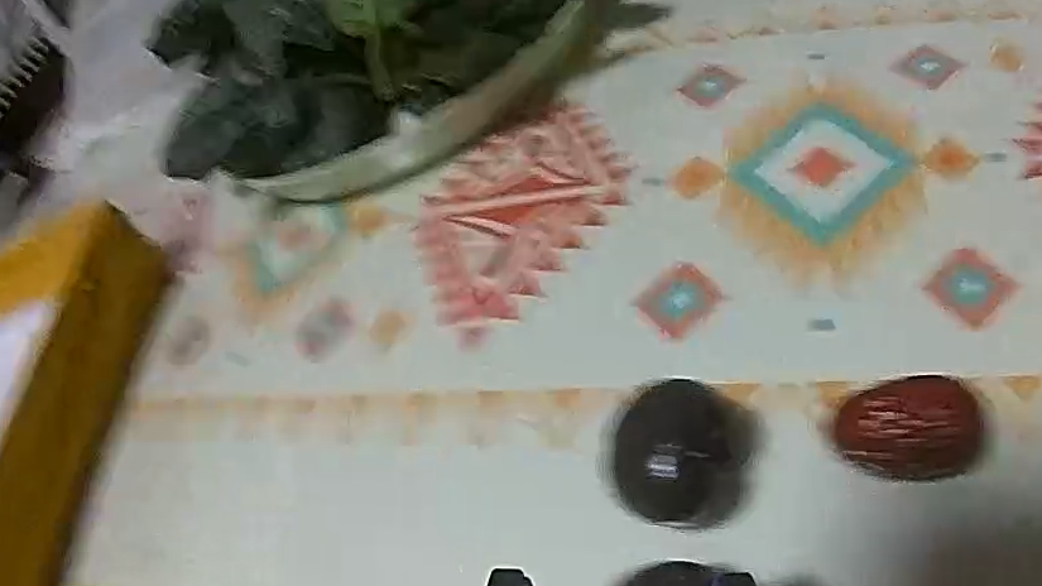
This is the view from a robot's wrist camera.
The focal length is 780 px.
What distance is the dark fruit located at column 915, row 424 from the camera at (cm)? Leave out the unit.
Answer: 13.7
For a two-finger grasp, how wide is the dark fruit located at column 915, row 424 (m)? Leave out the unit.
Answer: 0.020
